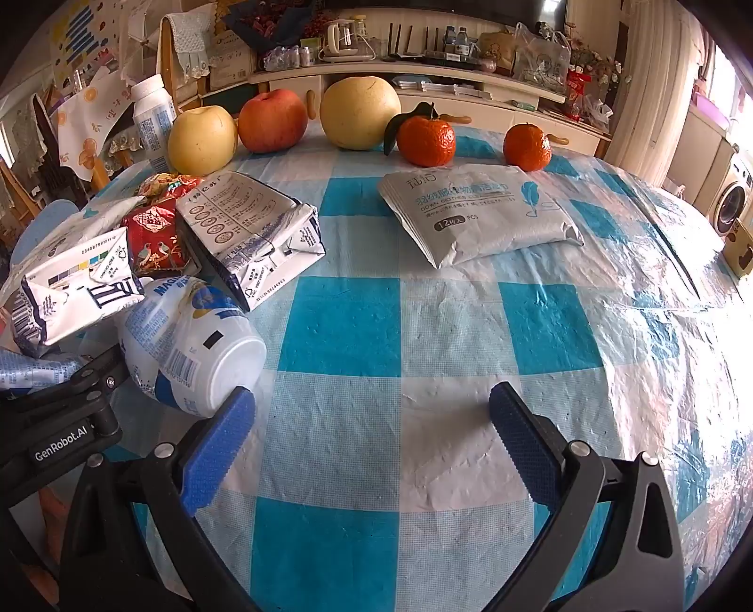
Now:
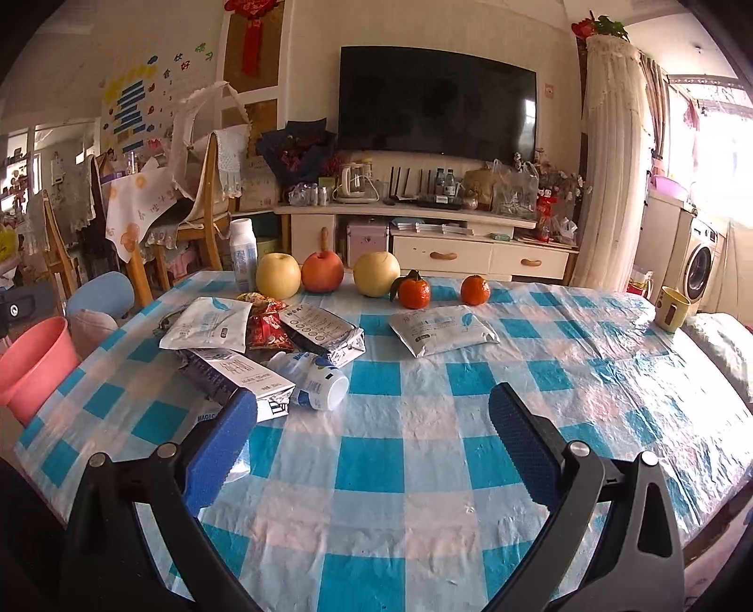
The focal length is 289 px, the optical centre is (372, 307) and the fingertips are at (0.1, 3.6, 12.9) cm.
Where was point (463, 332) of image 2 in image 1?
[529, 216]
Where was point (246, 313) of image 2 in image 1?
[118, 215]
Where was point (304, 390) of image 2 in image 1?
[164, 374]
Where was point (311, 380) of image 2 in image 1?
[176, 349]
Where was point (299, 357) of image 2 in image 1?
[166, 287]
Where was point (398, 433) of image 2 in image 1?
[389, 479]
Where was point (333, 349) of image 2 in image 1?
[240, 261]
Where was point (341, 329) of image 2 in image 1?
[272, 211]
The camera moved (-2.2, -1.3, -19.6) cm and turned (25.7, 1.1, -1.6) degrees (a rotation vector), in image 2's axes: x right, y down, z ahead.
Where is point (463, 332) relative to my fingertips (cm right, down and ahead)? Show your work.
In image 1: (529, 216)
Lens distortion: too large to triangulate
Depth: about 36.8 cm
Right of the camera: about 12.1 cm
Down from the camera: about 3.3 cm
Offset = (right, down, depth) - fingertips = (12.1, 3.3, 36.8) - (0.1, 3.6, 12.9) = (12.0, -0.3, 23.9) cm
Between the fingers? no
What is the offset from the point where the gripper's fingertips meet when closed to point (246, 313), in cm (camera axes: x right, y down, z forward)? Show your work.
In image 1: (118, 215)
Lens distortion: too large to triangulate
Depth: about 34.4 cm
Right of the camera: about -16.0 cm
Down from the camera: about 0.8 cm
Offset = (right, down, depth) - fingertips = (-16.0, 0.8, 34.4) - (0.1, 3.6, 12.9) = (-16.1, -2.8, 21.5) cm
Between the fingers? no
